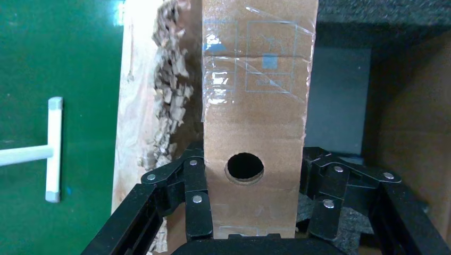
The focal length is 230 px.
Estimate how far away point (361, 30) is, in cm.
30.5
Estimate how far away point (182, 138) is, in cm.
20.0
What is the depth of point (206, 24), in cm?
10.8
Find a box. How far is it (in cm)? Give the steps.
Position in the image: (259, 32)
Edge pixels: (203, 118), (306, 119)
Span in the image = √((306 − 203)² + (119 − 118)²) = 103 px
Real span ≈ 5.2 cm
Depth = focal length × real span ÷ span in the image = 230 × 5.2 ÷ 103 = 11.6 cm
